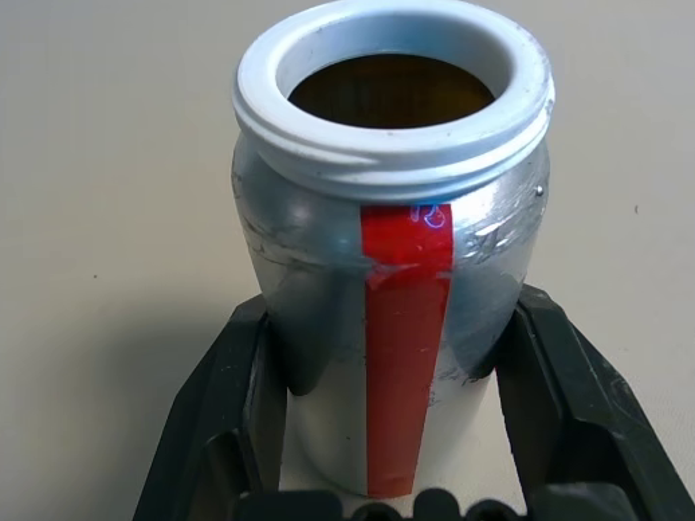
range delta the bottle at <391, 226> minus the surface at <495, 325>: -0.8 inches
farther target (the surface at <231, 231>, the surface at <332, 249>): the surface at <231, 231>
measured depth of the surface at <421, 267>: 2.8 inches
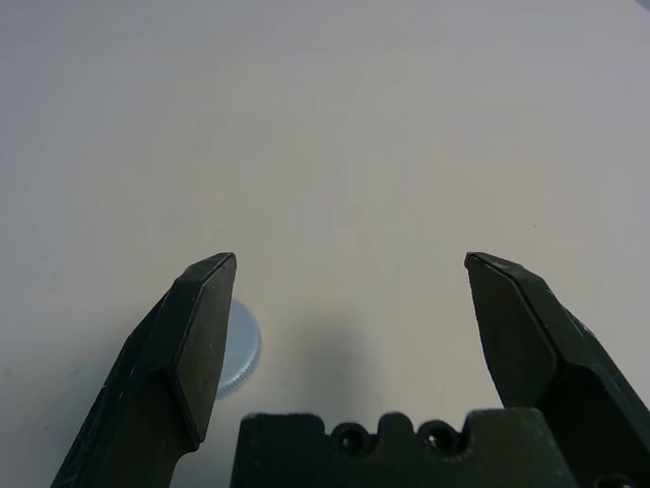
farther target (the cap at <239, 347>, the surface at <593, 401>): the cap at <239, 347>
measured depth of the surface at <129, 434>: 2.7 inches
